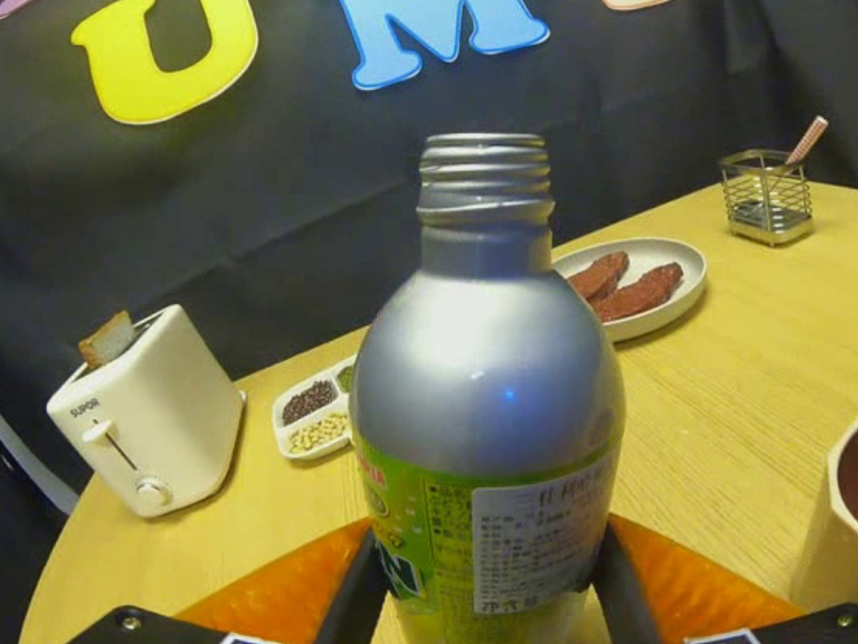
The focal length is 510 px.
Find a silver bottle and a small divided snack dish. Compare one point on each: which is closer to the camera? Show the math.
Silver bottle: at (484, 368), depth ≈ 8.8 cm
Small divided snack dish: at (312, 412), depth ≈ 47.5 cm
Comparison: 8.8 < 47.5
Closer to the camera: silver bottle
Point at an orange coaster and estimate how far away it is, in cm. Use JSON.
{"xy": [708, 598], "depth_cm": 8.9}
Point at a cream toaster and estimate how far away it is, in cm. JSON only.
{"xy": [149, 415], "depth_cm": 34.8}
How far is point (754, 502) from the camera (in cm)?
22.8
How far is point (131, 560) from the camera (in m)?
0.312
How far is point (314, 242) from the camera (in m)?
0.672
